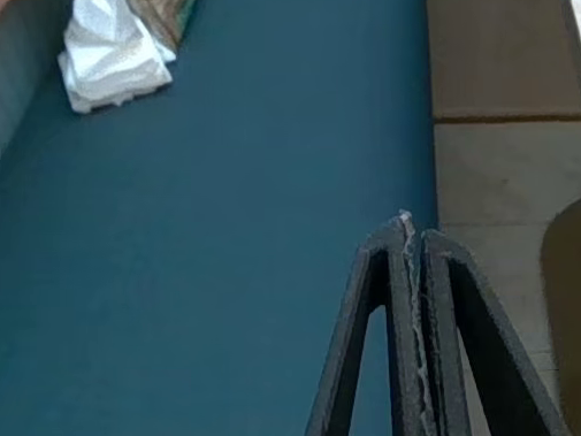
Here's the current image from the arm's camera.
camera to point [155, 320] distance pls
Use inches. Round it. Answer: 29 in.
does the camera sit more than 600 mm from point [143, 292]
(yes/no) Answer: Yes
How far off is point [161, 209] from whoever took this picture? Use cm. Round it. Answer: I'd estimate 86 cm.
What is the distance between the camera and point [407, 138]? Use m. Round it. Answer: I'd estimate 0.91 m.
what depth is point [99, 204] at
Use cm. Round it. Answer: I'd say 89 cm.
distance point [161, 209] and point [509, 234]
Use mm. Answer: It's about 821 mm.
